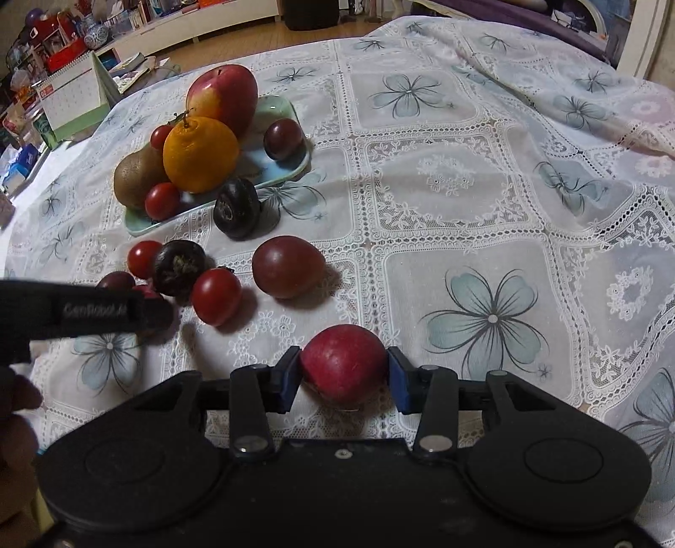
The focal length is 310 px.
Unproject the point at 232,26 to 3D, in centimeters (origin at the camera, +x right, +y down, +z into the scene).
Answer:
(-93.4, -207.0, 184.3)

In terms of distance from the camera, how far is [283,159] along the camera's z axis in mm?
259

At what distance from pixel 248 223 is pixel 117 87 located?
2.680ft

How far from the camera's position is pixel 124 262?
0.710 feet

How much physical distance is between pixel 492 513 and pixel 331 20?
241.1 cm

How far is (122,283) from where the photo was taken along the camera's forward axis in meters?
0.189

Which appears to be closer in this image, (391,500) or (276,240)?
(391,500)

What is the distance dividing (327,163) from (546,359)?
0.725ft

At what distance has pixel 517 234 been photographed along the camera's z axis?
196 mm

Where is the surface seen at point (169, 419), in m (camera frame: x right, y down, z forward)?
(-0.040, 0.032, 0.058)

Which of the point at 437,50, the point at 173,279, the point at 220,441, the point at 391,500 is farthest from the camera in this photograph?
the point at 437,50

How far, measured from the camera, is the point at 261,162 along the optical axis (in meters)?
0.270

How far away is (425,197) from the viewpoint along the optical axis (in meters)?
0.219

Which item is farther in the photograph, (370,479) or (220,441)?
(220,441)

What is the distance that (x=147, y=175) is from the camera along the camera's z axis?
0.231 m

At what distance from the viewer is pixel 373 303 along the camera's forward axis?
7.20 inches

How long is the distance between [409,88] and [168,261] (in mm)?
280

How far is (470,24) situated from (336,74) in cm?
36.0

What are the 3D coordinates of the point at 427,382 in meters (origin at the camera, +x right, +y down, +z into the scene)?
(0.027, 0.034, 0.096)

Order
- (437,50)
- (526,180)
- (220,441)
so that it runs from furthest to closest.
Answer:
(437,50), (526,180), (220,441)

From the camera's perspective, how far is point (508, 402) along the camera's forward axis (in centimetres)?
6.8

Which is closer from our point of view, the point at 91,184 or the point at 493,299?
the point at 493,299

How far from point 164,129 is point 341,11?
2.329m
